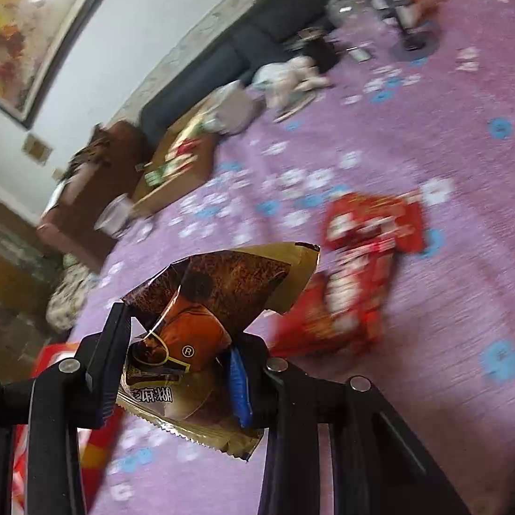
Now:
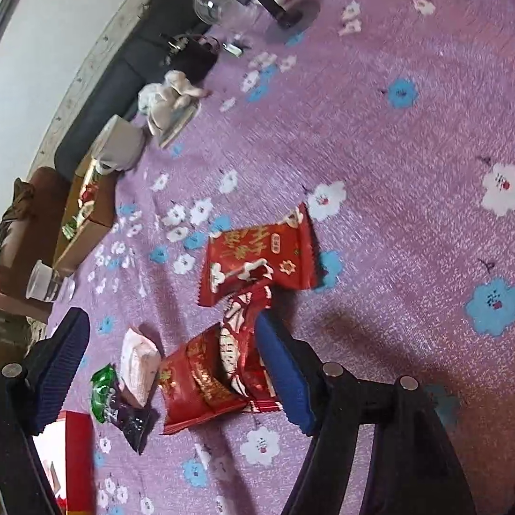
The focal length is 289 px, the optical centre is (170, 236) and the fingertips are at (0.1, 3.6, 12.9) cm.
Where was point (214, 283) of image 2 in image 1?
[335, 232]
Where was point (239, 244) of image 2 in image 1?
[365, 203]
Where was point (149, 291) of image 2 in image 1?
[251, 238]
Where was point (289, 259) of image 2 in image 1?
[411, 223]
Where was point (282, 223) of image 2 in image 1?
[400, 198]
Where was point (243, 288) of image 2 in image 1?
[362, 240]
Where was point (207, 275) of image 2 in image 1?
[325, 228]
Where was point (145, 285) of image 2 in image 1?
[247, 232]
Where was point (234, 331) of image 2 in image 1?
[357, 271]
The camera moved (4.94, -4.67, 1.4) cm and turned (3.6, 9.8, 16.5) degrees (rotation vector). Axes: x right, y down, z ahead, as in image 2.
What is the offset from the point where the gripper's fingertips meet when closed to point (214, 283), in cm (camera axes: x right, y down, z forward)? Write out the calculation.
In image 1: (335, 232)
Lens distortion: too large to triangulate
Depth by eye ≈ 16.9 cm
Right of the camera = (x − centre x) × depth ÷ focal length = (214 − 170) × 16.9 ÷ 289 = 2.6 cm
Down from the camera = (y − centre y) × depth ÷ focal length = (283 − 236) × 16.9 ÷ 289 = 2.7 cm
From the fingertips = (right, down, depth) − fingertips = (2.6, 2.7, 16.9) − (0.1, 3.6, 12.9) = (2.5, -0.9, 4.0) cm
Between the fingers? no
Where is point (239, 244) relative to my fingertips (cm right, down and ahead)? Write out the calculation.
In image 1: (365, 203)
Lens distortion: too large to triangulate
Depth by eye ≈ 16.6 cm
Right of the camera = (x − centre x) × depth ÷ focal length = (239 − 170) × 16.6 ÷ 289 = 4.0 cm
Down from the camera = (y − centre y) × depth ÷ focal length = (244 − 236) × 16.6 ÷ 289 = 0.5 cm
From the fingertips = (right, down, depth) − fingertips = (4.0, 0.5, 16.6) − (0.1, 3.6, 12.9) = (3.9, -3.1, 3.7) cm
Between the fingers? no
